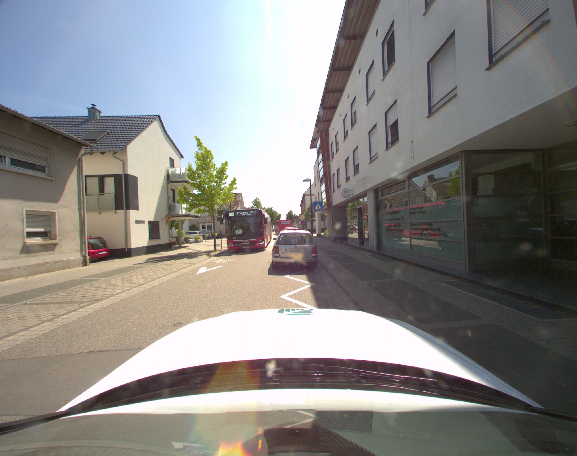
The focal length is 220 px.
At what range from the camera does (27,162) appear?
858cm

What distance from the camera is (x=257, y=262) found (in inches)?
382

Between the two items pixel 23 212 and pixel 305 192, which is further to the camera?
pixel 305 192

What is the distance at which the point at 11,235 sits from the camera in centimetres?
793

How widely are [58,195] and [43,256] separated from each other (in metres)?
2.66

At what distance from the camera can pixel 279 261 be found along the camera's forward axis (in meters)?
7.34

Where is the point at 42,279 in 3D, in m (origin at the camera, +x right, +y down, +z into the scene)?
(-9.12, 1.89, 7.87)

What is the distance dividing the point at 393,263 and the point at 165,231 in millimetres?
17705

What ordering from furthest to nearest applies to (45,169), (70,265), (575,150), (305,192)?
(305,192) → (70,265) → (45,169) → (575,150)

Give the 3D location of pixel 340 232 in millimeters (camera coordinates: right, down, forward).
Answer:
(4320, 532, 19426)

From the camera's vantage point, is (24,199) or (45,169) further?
(45,169)

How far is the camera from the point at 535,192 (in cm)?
578

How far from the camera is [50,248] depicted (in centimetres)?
922

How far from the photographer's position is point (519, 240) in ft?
18.3

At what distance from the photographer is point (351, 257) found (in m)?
10.1

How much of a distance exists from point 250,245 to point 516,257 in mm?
12431

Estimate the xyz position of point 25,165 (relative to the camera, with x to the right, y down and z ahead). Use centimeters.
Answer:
(-1296, -294, 1049)

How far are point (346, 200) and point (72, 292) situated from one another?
14.0m

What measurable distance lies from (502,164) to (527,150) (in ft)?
3.58

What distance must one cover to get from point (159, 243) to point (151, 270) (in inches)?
374

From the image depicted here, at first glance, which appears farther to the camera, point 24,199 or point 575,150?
point 24,199

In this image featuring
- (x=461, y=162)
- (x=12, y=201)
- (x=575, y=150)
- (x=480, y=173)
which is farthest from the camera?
(x=12, y=201)

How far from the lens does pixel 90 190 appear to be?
1394 centimetres
